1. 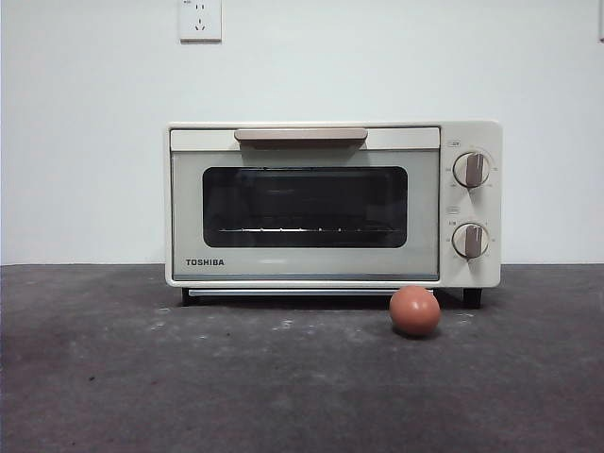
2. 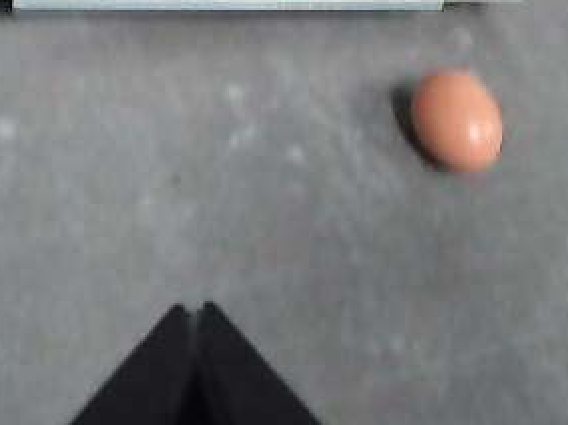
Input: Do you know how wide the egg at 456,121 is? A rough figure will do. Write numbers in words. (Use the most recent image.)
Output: five centimetres
